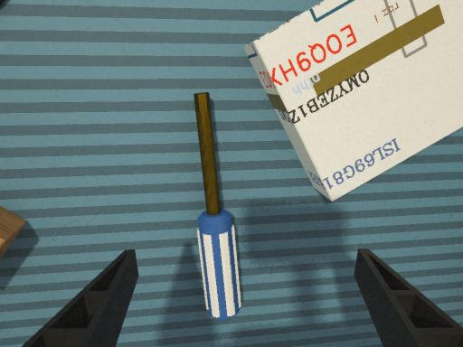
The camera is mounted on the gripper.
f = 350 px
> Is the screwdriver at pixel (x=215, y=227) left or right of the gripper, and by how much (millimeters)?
Looks like 16 millimeters left.
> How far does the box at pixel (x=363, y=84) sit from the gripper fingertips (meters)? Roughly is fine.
roughly 0.12 meters
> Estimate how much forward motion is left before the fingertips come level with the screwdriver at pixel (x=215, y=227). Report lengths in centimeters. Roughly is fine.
6 centimeters forward.
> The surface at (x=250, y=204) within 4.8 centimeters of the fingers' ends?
No
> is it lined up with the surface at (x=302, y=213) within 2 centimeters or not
No
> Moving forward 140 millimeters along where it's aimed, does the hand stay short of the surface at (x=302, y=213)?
No
